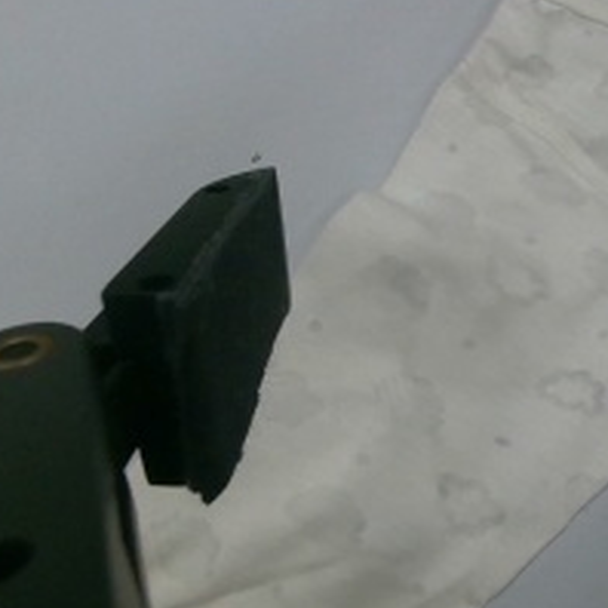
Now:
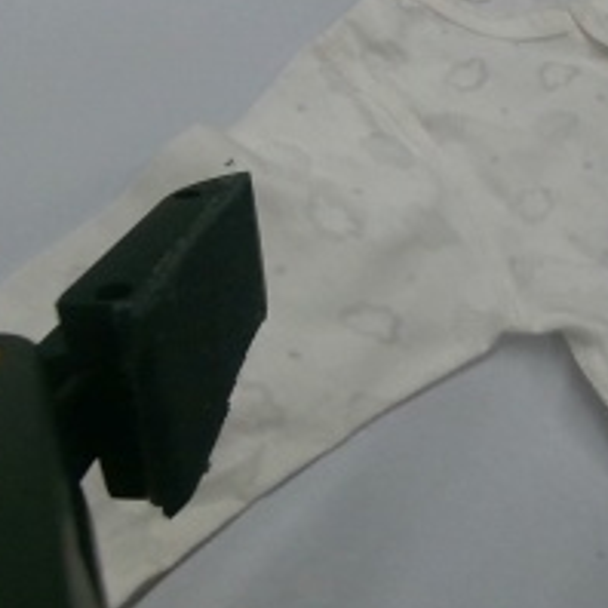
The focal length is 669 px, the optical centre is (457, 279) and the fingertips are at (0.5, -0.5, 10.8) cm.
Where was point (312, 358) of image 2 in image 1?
[520, 442]
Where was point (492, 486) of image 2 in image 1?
out of view
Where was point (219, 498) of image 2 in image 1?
[452, 606]
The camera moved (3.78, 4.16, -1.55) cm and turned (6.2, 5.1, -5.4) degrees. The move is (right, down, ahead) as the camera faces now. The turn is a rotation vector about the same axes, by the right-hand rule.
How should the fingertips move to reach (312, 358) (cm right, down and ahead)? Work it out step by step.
In image 1: (520, 442)
Lens distortion: small
Corrected for the turn = (520, 442) rotated by (-6.2, -5.1, 5.4) degrees = (442, 523)
Disparity in y = 523 − 358 = 165 px
Pixels from centre = 523 − 279 = 244 px
Depth = (focal length × move down − pixels from centre × move ahead) ÷ disparity = (669 × 4.16 − 244 × (-1.55)) ÷ 165 = (2783.04 − (-378.2)) ÷ 165 = 3161.24 ÷ 165 = 19.2 cm
Right of the camera = (x − centre x) × depth ÷ focal length = (312 − 457) × 19.2 ÷ 669 = -4.2 cm
Down from the camera = (y − centre y) × depth ÷ focal length = (358 − 279) × 19.2 ÷ 669 = 2.3 cm
From the fingertips = (right, down, depth) − fingertips = (-4.2, 2.3, 19.2) − (0.5, -0.5, 10.8) = (-4.7, 2.8, 8.4) cm
Is that point where the fingertips would close? no
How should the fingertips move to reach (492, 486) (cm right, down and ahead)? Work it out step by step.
In image 1: out of view, so can't triangulate
Estimated depth ≈ 18.6 cm
Right of the camera = (x − centre x) × depth ÷ focal length = (492 − 457) × 18.6 ÷ 669 = 1.0 cm
Down from the camera = (y − centre y) × depth ÷ focal length = (486 − 279) × 18.6 ÷ 669 = 5.8 cm
From the fingertips = (right, down, depth) − fingertips = (1.0, 5.8, 18.6) − (0.5, -0.5, 10.8) = (0.5, 6.3, 7.8) cm
Is that point where the fingertips would close? no
